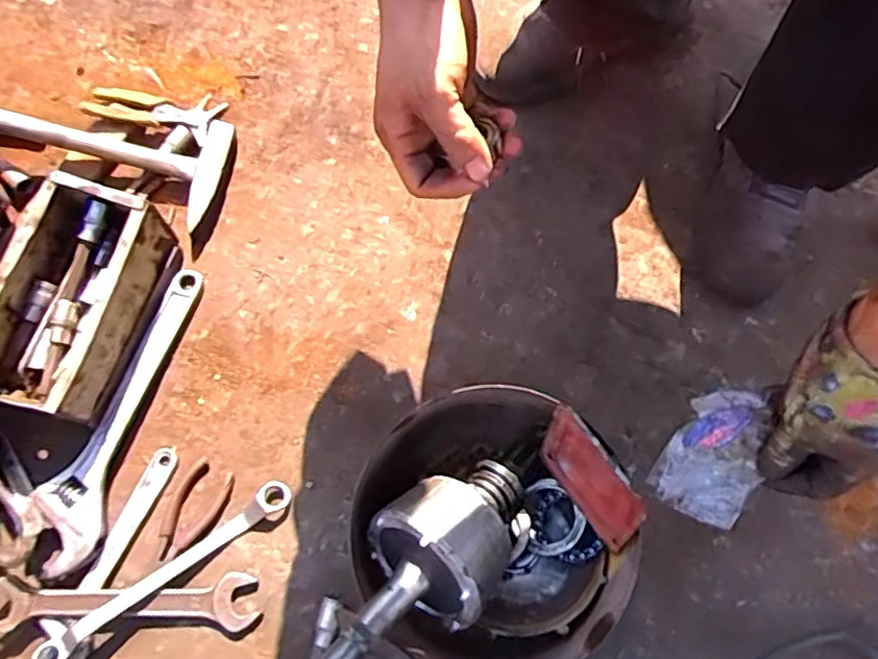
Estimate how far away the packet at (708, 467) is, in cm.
49.5
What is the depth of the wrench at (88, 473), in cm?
58.9
